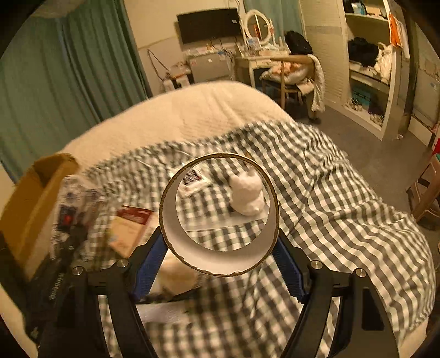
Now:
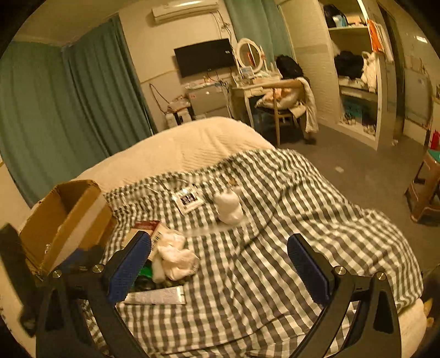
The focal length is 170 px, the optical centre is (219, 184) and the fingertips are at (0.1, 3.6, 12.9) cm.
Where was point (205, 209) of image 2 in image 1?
[213, 193]
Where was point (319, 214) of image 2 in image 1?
[358, 212]
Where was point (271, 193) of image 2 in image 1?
[300, 178]
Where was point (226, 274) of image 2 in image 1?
[246, 288]
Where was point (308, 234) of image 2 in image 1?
[346, 238]
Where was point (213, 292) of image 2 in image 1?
[228, 311]
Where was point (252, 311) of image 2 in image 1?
[278, 336]
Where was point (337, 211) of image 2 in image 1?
[375, 211]
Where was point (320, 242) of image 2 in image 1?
[361, 250]
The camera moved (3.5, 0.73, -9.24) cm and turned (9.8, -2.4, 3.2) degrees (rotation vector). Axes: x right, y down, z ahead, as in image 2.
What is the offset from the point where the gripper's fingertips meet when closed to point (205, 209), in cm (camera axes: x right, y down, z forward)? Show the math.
Match in image 1: (213, 193)
Lens distortion: small
Corrected for the turn = (213, 193) rotated by (-9.8, 2.4, -3.2) degrees = (221, 223)
Disparity in x = 221 - 205 = 16 px
Pixels from centre = 221 - 219 = 2 px
Depth = (focal length * move right - pixels from centre * move ahead) / disparity = (170 * 3.5 - 2 * (-9.24)) / 16 = (595 - (-18.48)) / 16 = 613.48 / 16 = 38.3 cm
Right of the camera ~ -3.2 cm
Down from the camera ~ 5.8 cm
Offset = (right, down, depth) - fingertips = (-3.2, 5.8, 38.3) - (0.1, 3.6, 12.9) = (-3.3, 2.2, 25.4) cm
Between the fingers? no
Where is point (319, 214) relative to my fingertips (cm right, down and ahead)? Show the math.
Match in image 1: (358, 212)
Lens distortion: too large to triangulate
Estimated depth ~ 25.8 cm
Right of the camera ~ 17.5 cm
Down from the camera ~ 5.2 cm
Offset = (right, down, depth) - fingertips = (17.5, 5.2, 25.8) - (0.1, 3.6, 12.9) = (17.4, 1.6, 12.9) cm
Between the fingers? no
